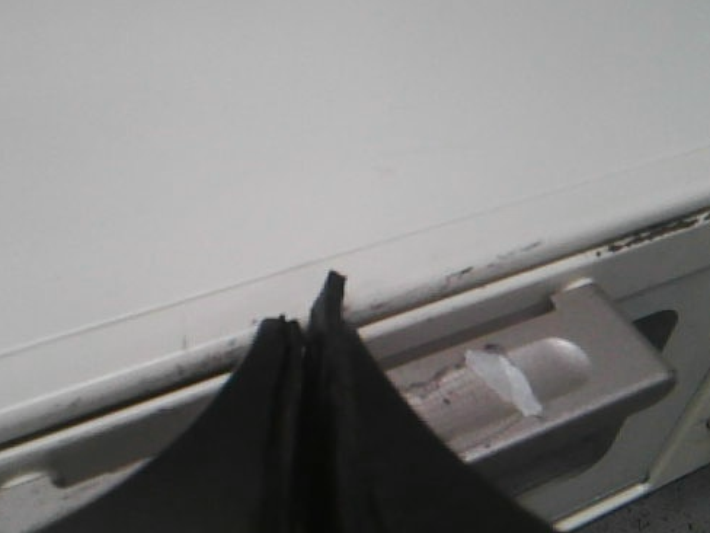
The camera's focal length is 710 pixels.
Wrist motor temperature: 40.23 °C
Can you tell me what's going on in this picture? A dark gripper points toward a worn white panel with a silvery metal fitting along its lower edge, seen close up.
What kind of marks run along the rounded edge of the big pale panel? Dark scuffs and chips
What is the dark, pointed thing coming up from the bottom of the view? The robot's gripper
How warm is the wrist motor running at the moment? 40.23 °C
The spot at pixel (688, 139) is less than 10 centimeters from camera, true? (yes/no) No.
